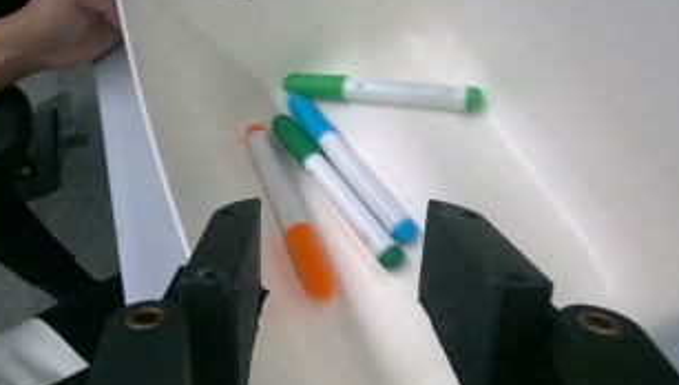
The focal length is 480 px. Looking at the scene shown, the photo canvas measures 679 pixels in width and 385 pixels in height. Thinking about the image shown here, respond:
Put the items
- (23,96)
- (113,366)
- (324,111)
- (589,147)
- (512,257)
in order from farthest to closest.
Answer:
(23,96)
(324,111)
(589,147)
(512,257)
(113,366)

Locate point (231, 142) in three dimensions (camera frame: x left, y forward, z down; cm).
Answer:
(6.8, 29.8, -3.1)

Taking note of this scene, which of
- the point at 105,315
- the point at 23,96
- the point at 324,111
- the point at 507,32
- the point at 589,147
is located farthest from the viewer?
the point at 105,315

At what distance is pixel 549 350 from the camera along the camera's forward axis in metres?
0.07

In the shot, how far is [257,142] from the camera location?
31.2 centimetres

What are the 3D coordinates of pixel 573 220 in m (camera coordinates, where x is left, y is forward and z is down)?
(-0.127, 0.274, 0.015)

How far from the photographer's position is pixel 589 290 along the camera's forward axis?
0.26m

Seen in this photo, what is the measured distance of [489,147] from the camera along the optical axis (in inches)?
12.05

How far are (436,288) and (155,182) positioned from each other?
0.967ft

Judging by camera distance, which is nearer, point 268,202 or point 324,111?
point 268,202

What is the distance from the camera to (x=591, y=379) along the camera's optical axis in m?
0.06

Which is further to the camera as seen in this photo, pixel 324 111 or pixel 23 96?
pixel 23 96

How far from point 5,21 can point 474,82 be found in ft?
1.16

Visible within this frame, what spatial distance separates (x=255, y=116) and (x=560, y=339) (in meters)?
0.28

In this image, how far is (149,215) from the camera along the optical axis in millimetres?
335

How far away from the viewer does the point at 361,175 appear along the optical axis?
0.29 meters

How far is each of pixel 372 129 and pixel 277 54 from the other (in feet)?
0.27

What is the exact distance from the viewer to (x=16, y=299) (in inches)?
43.61

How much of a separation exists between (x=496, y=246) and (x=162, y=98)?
0.546ft

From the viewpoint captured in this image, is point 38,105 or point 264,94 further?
point 38,105

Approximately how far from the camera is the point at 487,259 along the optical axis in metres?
0.08

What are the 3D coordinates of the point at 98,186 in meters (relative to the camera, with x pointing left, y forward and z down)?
(0.640, 1.221, -0.015)
